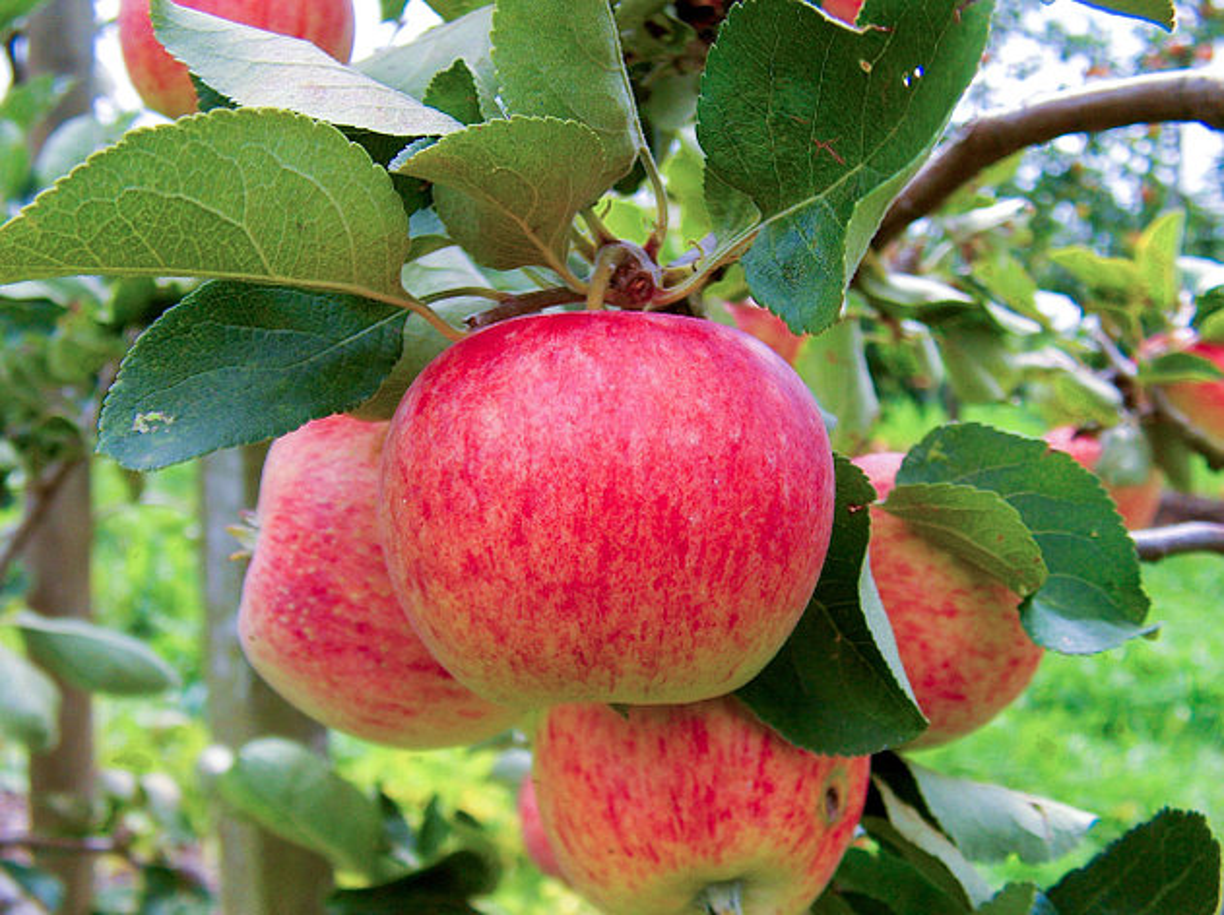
camera to the green leaf located at column 245, row 371 distance pls
Report lengths in cm. A rough figure will do. Spell it out.
Answer:
thirty centimetres
Find the distance between the ripe apple located at column 608, row 506 and the green leaf located at column 245, row 371. Report lengths in cm. A rough figure will do. Spell it out.
Answer:
seven centimetres
What's the camera's distance to the ripe apple located at column 608, row 506? Report lengths in cm. A rough figure will do. Spell it out.
Answer:
twenty-eight centimetres
Tell me if the spot at column 759, row 615 is nearer to the camera than 13 centimetres.
Answer:
no
Please determine how far apart the spot at column 823, row 210 and the spot at column 771, row 613 are. Report lengths in cm. A rough figure will do. Spell it out.
Answer:
seven centimetres
